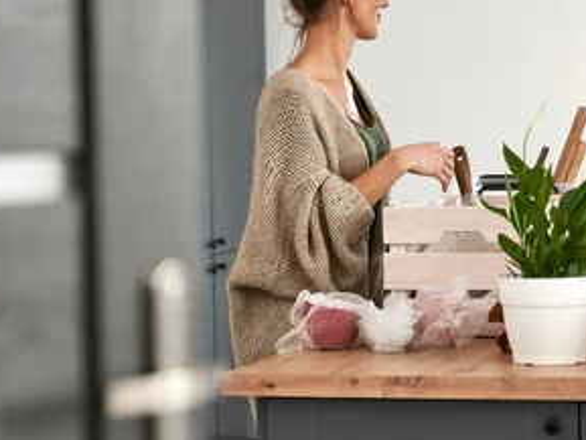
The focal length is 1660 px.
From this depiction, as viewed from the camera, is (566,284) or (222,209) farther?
(222,209)

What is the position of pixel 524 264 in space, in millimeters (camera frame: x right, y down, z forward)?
(384, 74, 2746)

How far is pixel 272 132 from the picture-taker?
337 cm

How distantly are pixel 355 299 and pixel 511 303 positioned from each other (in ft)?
1.43

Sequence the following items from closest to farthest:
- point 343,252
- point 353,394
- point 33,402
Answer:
point 33,402 < point 353,394 < point 343,252

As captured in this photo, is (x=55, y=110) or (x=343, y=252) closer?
(x=55, y=110)

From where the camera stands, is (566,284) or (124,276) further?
(566,284)

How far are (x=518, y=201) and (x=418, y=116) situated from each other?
12.9 feet

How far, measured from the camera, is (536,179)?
2.76m

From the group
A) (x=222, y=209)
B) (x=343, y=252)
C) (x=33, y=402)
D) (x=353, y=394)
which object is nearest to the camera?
(x=33, y=402)

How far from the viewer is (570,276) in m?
2.73

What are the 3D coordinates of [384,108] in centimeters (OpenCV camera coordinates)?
(37, -45, 669)

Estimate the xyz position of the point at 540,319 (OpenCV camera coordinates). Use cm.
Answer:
(40, 16, 270)

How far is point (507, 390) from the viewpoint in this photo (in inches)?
103

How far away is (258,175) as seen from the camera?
342cm

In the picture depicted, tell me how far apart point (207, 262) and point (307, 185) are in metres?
2.71

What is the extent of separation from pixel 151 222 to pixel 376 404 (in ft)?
4.32

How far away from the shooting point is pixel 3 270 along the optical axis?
1.34 metres

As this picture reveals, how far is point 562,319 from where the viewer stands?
2696mm

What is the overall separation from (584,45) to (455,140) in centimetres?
64

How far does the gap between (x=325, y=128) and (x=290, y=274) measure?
1.01ft

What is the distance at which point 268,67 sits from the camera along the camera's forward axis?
6.81 m

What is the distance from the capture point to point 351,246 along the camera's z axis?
3.38 metres
